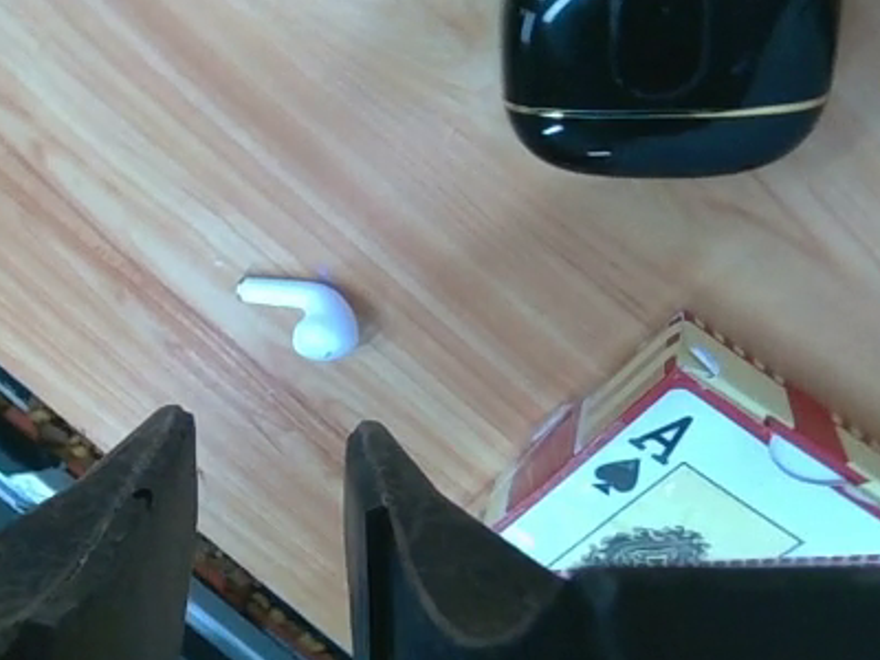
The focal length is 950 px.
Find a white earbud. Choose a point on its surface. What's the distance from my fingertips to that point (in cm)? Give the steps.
Where the fingertips would meet: pixel (267, 430), depth ≈ 14.9 cm
White earbud: pixel (324, 337), depth ≈ 22.4 cm
Forward = object depth - fingertip depth = 22.4 - 14.9 = 7.5 cm
Right of the fingertips ≈ 1.0 cm
Down from the fingertips ≈ -1.3 cm
Straight-line distance = √(forward² + right² + down²) = √(7.5² + 1.0² + (-1.3)²) = 7.7 cm
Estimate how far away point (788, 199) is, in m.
0.18
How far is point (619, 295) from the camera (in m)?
0.20
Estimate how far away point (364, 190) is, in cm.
20.9
